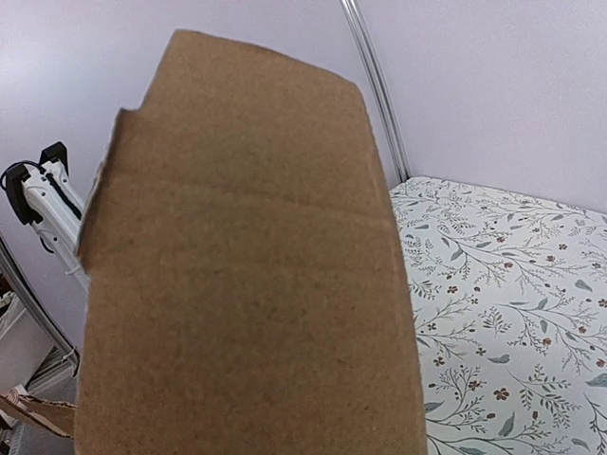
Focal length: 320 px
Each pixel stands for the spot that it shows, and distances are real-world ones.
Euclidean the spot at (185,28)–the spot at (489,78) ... 64.2 centimeters.
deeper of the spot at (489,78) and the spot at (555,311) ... The spot at (489,78).
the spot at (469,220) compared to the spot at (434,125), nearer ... The spot at (469,220).
